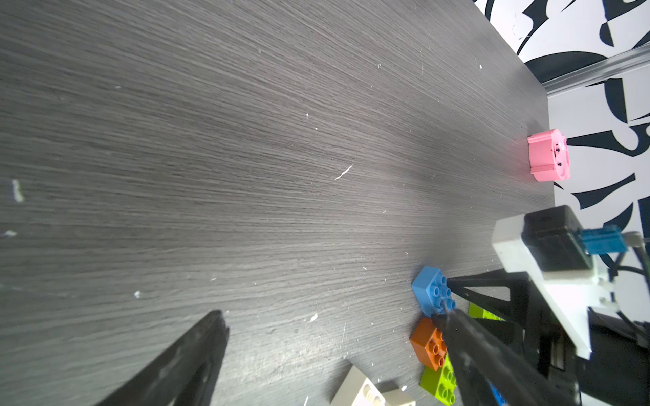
**In the camera image, with column numbers increasing leftward, does the lime-green brick seen at (x=436, y=382) have a larger or smaller column number than the gripper?
[1] smaller
[2] larger**
1

**Zoomed in at the top of this image and scrolling down, which of the blue brick seen at (x=432, y=292) or the lime-green brick seen at (x=436, y=382) comes into view first?
[1] the lime-green brick
[2] the blue brick**
2

**When laying out callouts, which side of the blue brick seen at (x=432, y=292), right or left, is nearer the gripper?
[1] right
[2] left**
2

**If the picture loses rows of pixels from its bottom, does the blue brick seen at (x=432, y=292) outlast the lime-green brick seen at (x=436, y=382)?
[1] no
[2] yes**
2

